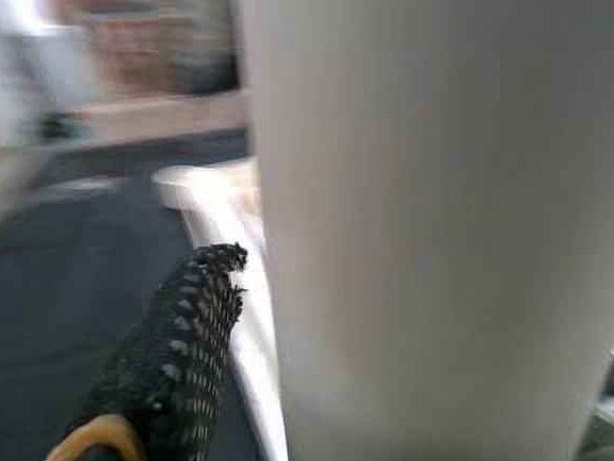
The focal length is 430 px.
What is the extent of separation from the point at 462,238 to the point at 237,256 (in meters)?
0.054

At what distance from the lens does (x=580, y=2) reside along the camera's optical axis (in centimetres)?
3.7

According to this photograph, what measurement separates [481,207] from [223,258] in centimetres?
5.5

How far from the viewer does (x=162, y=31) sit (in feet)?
3.033

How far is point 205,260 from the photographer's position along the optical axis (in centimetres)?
8.5

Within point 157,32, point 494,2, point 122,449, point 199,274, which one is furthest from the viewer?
point 157,32

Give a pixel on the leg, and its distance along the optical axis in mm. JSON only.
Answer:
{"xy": [434, 239], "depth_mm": 47}

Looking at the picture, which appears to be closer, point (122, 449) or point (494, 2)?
point (494, 2)

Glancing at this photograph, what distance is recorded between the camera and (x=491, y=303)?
0.050 metres

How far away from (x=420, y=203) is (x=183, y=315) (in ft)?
0.139

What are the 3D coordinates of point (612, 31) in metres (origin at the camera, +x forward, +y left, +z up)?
(0.038, -0.027, 0.018)

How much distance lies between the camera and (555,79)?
0.129 ft

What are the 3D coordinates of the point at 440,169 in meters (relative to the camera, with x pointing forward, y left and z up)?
(0.044, -0.014, 0.006)

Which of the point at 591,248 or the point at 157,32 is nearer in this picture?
the point at 591,248

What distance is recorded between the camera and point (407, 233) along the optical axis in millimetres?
48

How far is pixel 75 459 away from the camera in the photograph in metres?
0.057

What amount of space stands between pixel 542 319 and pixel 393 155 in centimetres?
2.7

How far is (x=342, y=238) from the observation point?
0.052m
